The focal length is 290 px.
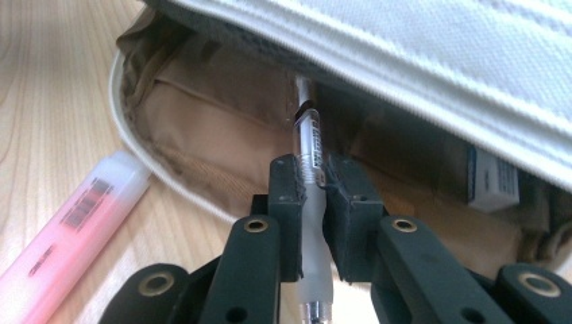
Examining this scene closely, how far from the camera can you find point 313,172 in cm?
9.8

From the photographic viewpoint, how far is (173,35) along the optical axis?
0.525ft

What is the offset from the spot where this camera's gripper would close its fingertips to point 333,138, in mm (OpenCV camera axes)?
(15, -18, 32)

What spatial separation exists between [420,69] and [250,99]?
0.311ft

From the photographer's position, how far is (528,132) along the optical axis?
7.1 cm

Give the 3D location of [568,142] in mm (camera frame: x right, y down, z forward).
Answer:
(66, -4, 68)

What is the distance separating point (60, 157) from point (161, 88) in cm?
6.2

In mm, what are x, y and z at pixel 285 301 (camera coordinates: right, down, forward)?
(0, 54, 113)

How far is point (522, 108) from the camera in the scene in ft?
0.223

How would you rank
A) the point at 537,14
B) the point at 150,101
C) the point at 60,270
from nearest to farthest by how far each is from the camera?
the point at 537,14, the point at 60,270, the point at 150,101

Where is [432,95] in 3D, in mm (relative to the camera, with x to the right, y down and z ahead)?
(38, -17, 76)

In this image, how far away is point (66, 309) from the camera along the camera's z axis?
118 millimetres

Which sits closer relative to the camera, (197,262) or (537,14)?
(537,14)

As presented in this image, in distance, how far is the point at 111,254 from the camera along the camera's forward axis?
12.8 cm

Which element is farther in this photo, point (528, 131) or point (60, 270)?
point (60, 270)

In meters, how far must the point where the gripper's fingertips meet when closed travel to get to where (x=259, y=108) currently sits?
0.055

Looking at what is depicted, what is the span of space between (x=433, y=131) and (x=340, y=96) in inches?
1.98

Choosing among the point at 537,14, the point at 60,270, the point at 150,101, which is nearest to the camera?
the point at 537,14

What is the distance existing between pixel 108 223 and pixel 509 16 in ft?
0.504

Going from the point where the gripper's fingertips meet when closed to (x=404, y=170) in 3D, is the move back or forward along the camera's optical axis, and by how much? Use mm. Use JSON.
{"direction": "forward", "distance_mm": 27}

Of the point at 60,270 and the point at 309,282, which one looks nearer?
the point at 309,282

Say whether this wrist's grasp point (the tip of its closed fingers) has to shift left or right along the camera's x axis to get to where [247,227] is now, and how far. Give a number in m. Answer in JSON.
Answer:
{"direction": "left", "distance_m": 0.017}

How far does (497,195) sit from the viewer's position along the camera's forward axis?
0.121 metres

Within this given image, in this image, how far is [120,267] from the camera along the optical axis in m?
0.126

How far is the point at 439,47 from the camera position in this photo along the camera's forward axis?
0.070 m
